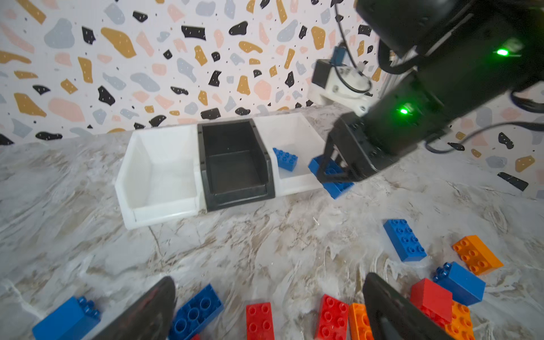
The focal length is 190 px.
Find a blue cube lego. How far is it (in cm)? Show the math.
Location: (410, 252)
Endpoints: (393, 245), (414, 234)
Size in the image = √((414 − 393)² + (245 − 234)²) = 24 px
Physical size ≈ 3.8 cm
Depth = focal length × physical size / size in the image = 190 × 3.8 / 24 = 30.1 cm
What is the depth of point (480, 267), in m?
0.29
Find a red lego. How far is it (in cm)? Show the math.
Location: (333, 309)
Endpoints: (319, 316), (347, 321)
Size in the image = √((347 − 319)² + (321 − 316)²) = 28 px
Physical size ≈ 3.4 cm
Depth = focal length × physical size / size in the image = 190 × 3.4 / 28 = 23.1 cm
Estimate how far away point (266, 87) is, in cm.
59.5
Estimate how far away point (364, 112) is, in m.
0.21
